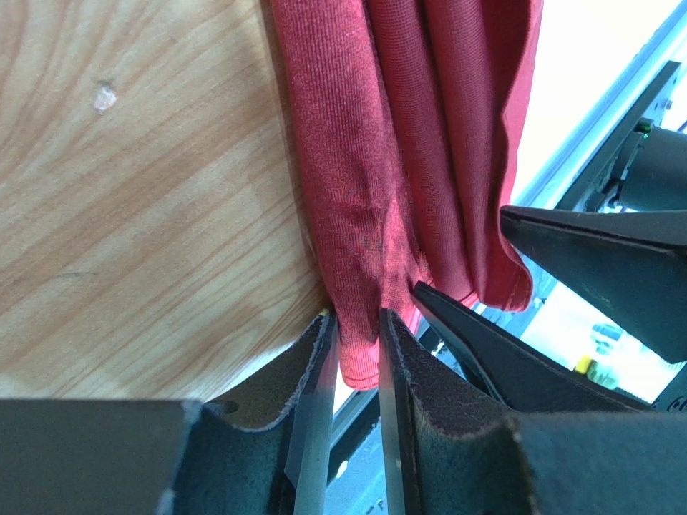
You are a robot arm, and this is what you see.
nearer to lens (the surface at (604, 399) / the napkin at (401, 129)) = surface at (604, 399)
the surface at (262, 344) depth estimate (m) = 0.133
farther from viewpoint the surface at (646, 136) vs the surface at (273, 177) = surface at (646, 136)
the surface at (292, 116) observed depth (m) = 0.107
